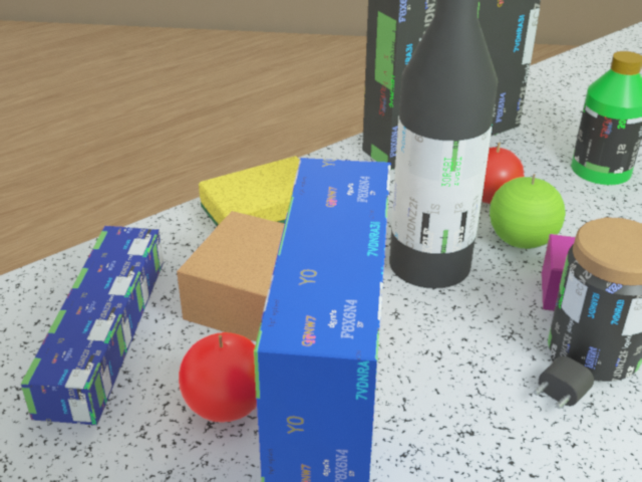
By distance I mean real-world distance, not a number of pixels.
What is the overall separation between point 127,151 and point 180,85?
462 mm

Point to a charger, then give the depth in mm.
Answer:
(565, 382), 615 mm

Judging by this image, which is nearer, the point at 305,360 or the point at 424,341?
the point at 305,360

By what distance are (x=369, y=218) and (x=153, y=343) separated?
1.034 ft

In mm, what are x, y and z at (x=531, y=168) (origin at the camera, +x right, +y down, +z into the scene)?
(231, -80, 907)

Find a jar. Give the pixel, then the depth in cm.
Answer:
(601,300), 59.8 cm

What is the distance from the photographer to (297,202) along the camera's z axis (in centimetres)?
43.8

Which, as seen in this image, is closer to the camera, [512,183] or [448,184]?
[448,184]

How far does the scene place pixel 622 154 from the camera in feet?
2.81

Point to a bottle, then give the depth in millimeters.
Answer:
(611, 124), 839 millimeters

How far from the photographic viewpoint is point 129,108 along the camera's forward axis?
107.62 inches

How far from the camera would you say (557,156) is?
92.8 centimetres

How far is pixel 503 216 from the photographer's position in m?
0.76

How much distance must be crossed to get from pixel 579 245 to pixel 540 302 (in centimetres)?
13.0

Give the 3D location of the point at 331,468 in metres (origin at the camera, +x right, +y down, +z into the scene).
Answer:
(0.005, 0.106, 0.387)

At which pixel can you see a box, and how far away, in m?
(323, 326), 0.359 m

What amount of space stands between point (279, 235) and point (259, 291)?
0.251 feet

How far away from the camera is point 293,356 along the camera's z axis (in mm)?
347

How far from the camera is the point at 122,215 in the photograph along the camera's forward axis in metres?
2.23

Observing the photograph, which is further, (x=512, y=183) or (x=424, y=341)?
(x=512, y=183)

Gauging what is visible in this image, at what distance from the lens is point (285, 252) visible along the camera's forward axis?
40.2cm
